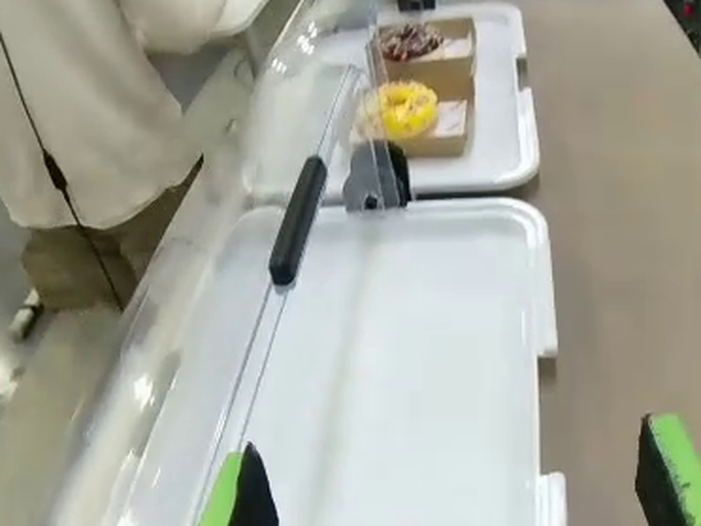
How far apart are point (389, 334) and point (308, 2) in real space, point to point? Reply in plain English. The real-world distance between point (389, 334) and point (308, 2) is approximately 35.0 centimetres.
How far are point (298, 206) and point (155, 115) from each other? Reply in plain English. From point (298, 206) to point (155, 115) it is 57.9 centimetres.
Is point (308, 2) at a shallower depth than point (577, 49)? Yep.
